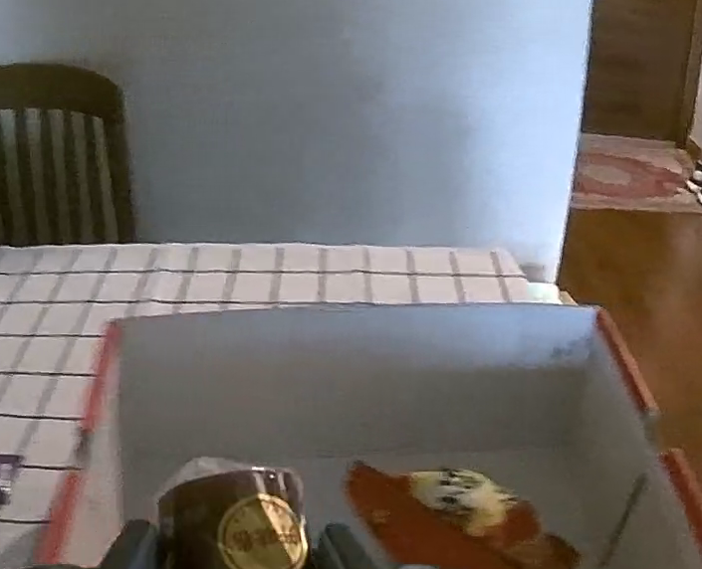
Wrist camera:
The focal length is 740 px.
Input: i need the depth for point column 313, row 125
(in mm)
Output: 1262 millimeters
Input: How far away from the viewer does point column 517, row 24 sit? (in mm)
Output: 1177 millimeters
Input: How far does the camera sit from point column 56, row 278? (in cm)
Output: 62 centimeters
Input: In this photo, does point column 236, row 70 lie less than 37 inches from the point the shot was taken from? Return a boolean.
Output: False
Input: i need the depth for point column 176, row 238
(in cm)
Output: 136 centimeters
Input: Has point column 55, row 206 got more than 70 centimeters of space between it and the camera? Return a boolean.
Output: True
